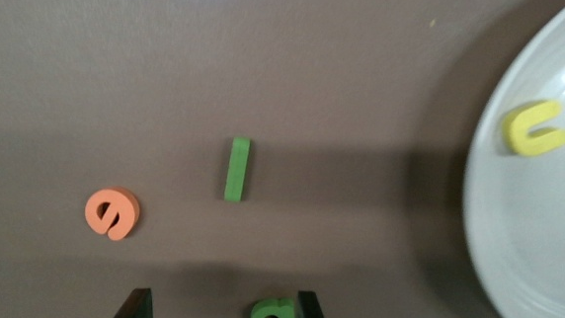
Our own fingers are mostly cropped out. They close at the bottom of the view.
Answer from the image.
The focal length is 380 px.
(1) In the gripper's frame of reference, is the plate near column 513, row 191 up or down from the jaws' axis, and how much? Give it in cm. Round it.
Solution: 5 up
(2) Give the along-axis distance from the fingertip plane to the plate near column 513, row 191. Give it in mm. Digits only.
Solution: 25
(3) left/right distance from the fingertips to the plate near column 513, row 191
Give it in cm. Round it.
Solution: 14 to the right
